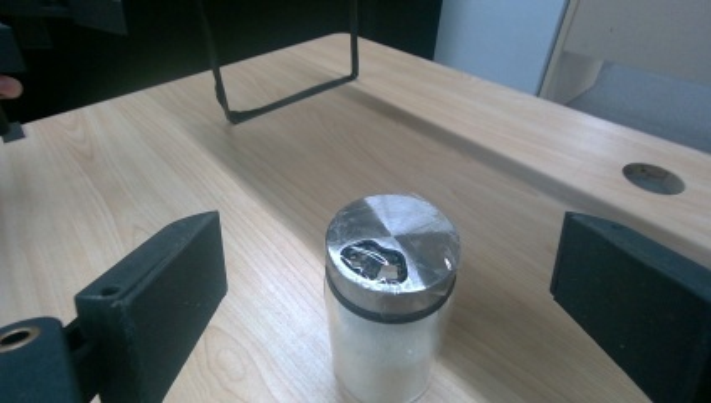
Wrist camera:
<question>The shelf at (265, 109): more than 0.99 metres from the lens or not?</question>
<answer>Nope.</answer>
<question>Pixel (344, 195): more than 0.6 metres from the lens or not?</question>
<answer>Nope.</answer>
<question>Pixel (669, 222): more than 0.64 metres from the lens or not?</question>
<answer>Nope.</answer>
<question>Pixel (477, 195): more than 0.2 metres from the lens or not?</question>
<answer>Yep.</answer>
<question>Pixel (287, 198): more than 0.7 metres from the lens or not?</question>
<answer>Nope.</answer>
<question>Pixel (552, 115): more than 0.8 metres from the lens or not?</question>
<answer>Nope.</answer>
